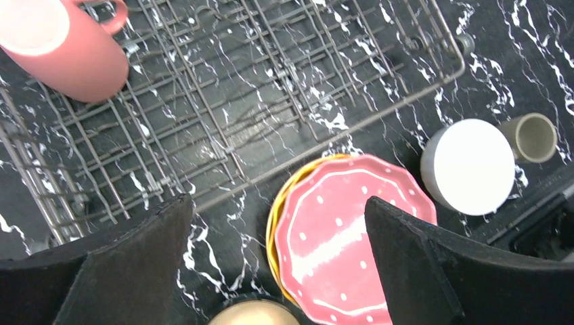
**Question:** Of the pink mug and the orange plate @ [274, 223], which would the gripper's fingertips have to travel a shorter distance to reach?
(A) the pink mug
(B) the orange plate
**Answer:** (B) the orange plate

**Question:** Which way must the white bowl @ [467, 166] move to be centred horizontally in the photo, right or left?
(A) left
(B) right
**Answer:** (A) left

**Question:** In the photo, do the fingertips sit to the right or to the left of the tan bowl @ [254, 313]?
(A) left
(B) right
**Answer:** (B) right

